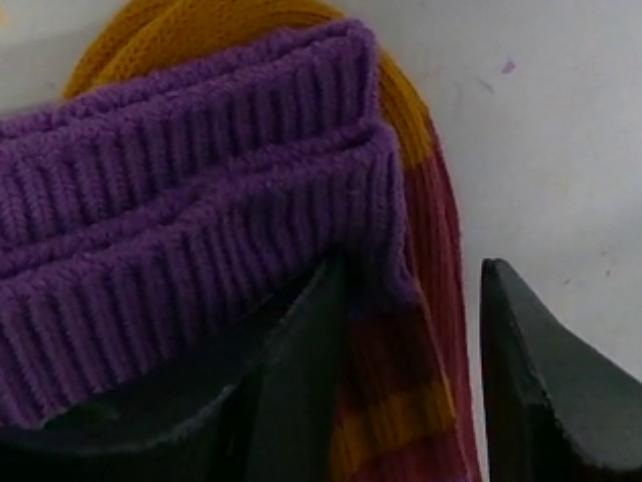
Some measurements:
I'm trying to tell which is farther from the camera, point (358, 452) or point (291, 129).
point (358, 452)
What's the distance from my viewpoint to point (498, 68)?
16.4cm
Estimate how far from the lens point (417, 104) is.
15.0cm
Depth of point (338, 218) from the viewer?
13.5cm
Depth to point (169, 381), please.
9.1cm
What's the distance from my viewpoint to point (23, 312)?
12.5cm
